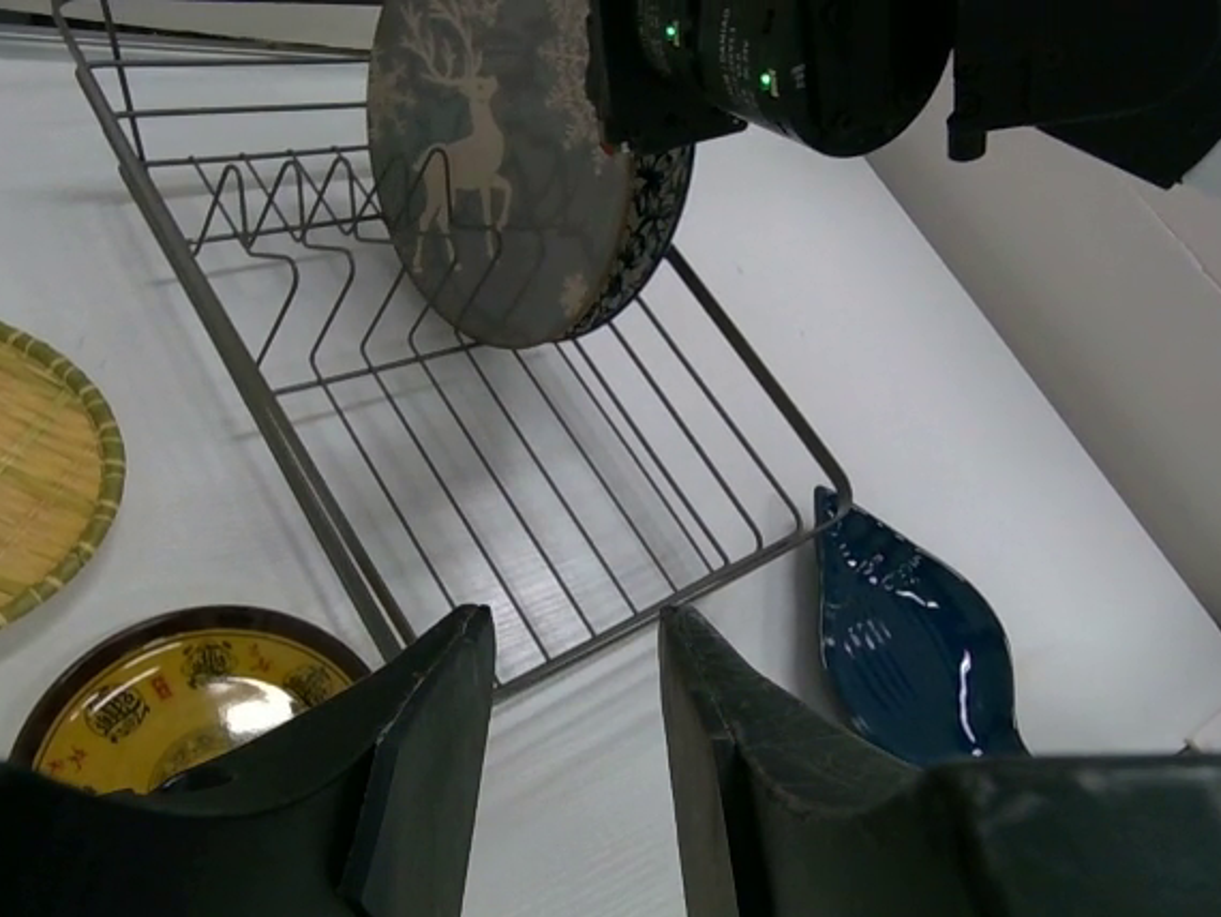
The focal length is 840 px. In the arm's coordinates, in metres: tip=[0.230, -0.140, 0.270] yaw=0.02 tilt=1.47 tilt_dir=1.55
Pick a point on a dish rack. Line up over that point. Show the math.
Dish rack: pixel (588, 483)
Where the gripper would land: (358, 877)
Gap right in the picture ≈ 0.102 m
Gap up in the picture ≈ 0.233 m
Picture right, in the arm's axes = (cos(yaw), sin(yaw)) = (cos(0.02), sin(0.02)) = (1.000, 0.020)
Picture up, in the arm's axes = (-sin(yaw), cos(yaw)) = (-0.020, 1.000)
Move = gap right × picture right + gap up × picture up = 0.102 × (1.000, 0.020) + 0.233 × (-0.020, 1.000) = (0.097, 0.235) m
New position = tip + move = (0.230, -0.140) + (0.097, 0.235) = (0.327, 0.095) m
Distance to move = √(0.097² + 0.235²) = 0.254 m
Lined up to begin with (within 0.02 m)? 0.254 ≥ 0.02, so no
